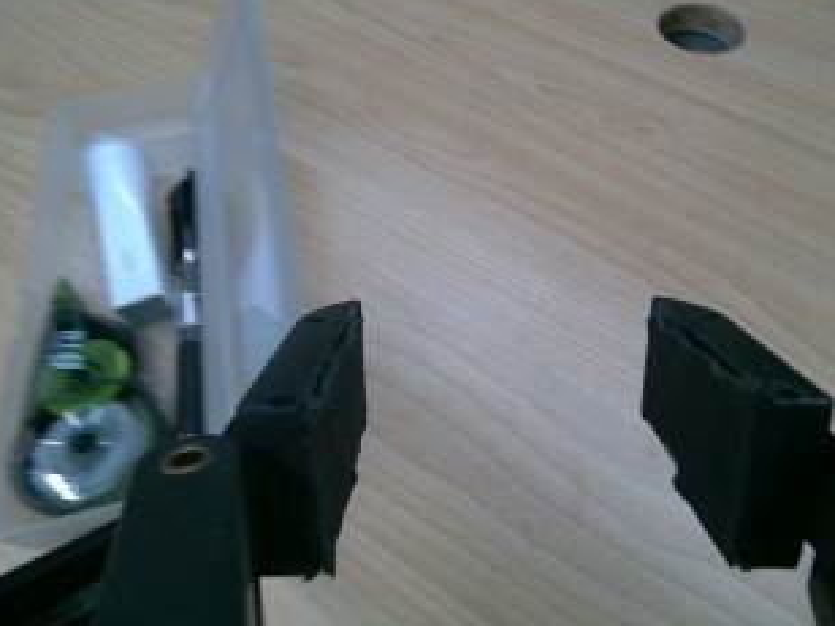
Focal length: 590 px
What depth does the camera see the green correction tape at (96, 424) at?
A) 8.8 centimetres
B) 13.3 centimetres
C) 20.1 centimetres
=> C
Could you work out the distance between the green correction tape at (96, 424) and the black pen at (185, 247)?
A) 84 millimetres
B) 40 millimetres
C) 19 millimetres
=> A
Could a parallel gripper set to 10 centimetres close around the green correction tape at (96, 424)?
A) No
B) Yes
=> B
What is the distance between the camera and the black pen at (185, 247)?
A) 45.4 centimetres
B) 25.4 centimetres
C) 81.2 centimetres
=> B
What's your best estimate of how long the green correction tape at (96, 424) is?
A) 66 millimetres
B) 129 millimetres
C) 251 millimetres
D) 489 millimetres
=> A
